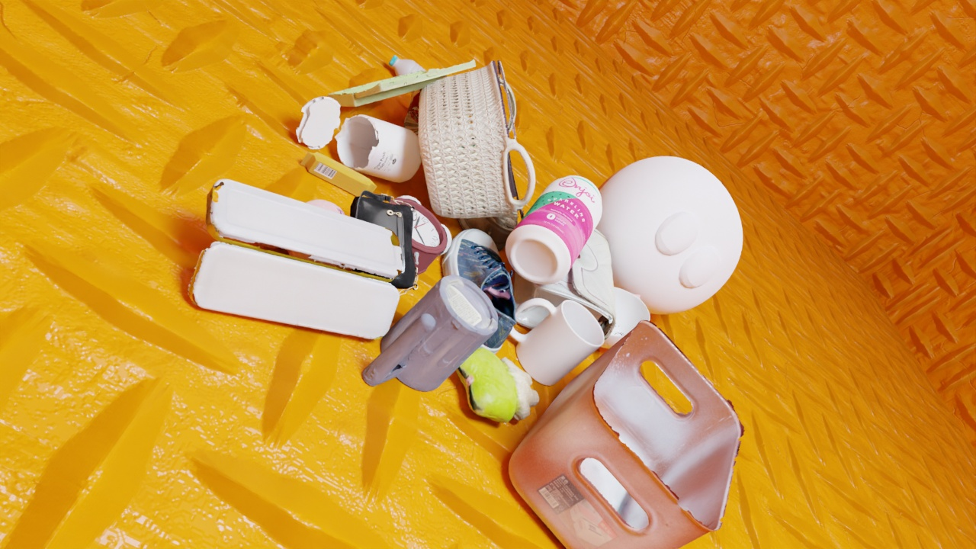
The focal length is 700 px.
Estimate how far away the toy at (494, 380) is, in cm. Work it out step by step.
Edges: (461, 363), (529, 415)
Actual span ≈ 9.8 cm
Span in pixels = √((529 - 461)² + (415 - 363)²) = 86 px
Distance = focal length · actual span / span in pixels = 700 · 9.8 / 86 = 79.8 cm
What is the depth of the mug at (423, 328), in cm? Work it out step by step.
Edges: (370, 385), (474, 283)
Actual span ≈ 15.2 cm
Span in pixels = √((474 - 370)² + (385 - 283)²) = 146 px
Distance = focal length · actual span / span in pixels = 700 · 15.2 / 146 = 72.9 cm
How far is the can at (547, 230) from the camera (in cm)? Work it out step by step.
Edges: (585, 178), (523, 278)
Actual span ≈ 15.8 cm
Span in pixels = √((585 - 523)² + (278 - 178)²) = 118 px
Distance = focal length · actual span / span in pixels = 700 · 15.8 / 118 = 93.7 cm
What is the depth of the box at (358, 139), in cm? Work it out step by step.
Edges: (302, 116), (419, 165)
Actual span ≈ 16.9 cm
Span in pixels = √((419 - 302)² + (165 - 116)²) = 127 px
Distance = focal length · actual span / span in pixels = 700 · 16.9 / 127 = 93.1 cm
